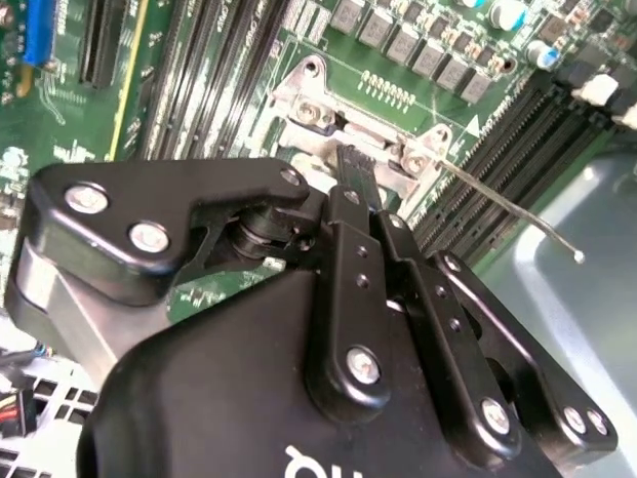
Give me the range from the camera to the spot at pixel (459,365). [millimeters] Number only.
78

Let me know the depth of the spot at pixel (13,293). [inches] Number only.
3.1

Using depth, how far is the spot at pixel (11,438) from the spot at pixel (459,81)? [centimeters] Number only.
30.2

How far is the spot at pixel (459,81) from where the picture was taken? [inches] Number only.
5.6

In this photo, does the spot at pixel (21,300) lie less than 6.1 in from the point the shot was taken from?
Yes

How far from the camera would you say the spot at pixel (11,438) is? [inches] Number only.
9.3

